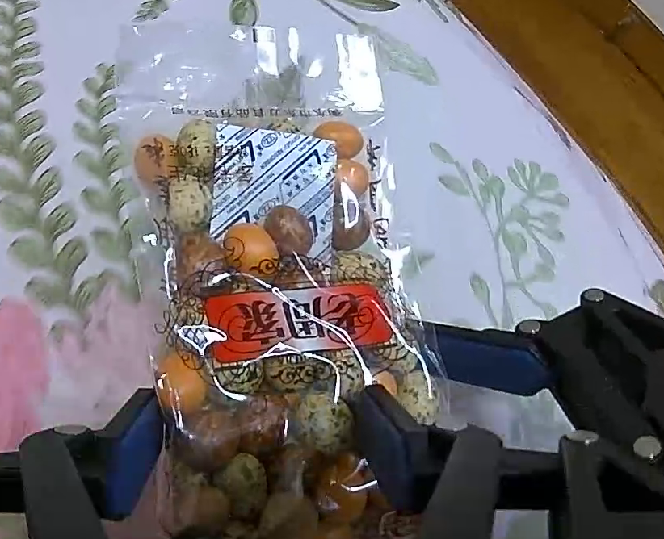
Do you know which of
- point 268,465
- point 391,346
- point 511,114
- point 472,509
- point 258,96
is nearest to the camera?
point 472,509

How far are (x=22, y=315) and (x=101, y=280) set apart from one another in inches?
1.44

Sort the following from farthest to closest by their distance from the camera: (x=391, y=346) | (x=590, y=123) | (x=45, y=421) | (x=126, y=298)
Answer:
(x=590, y=123)
(x=126, y=298)
(x=45, y=421)
(x=391, y=346)

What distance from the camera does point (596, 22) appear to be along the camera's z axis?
130.8cm

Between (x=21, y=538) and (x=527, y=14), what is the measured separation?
4.511 ft

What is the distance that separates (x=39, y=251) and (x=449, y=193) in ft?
0.641

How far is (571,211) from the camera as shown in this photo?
322 millimetres

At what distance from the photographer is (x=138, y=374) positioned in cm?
22.4

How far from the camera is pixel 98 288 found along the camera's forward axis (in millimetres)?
234

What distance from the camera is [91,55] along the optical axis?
0.283m

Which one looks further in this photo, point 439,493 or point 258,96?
point 258,96

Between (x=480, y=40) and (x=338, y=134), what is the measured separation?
0.243m

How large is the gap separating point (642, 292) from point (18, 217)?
0.328 m

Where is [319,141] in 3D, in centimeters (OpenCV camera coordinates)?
(-0.4, -4.0, 18.8)

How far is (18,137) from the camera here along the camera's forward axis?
0.827 feet

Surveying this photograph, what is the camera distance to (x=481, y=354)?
7.12 inches

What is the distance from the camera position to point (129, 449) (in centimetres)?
11.5

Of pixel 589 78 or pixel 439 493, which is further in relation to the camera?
pixel 589 78

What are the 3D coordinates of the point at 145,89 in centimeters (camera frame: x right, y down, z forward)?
(-9.1, -9.1, 28.1)

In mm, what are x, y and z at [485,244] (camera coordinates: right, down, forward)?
(77, -12, 293)

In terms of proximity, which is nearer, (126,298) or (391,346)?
(391,346)

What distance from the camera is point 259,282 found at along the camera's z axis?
0.164 metres

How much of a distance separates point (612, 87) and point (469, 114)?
109.3cm
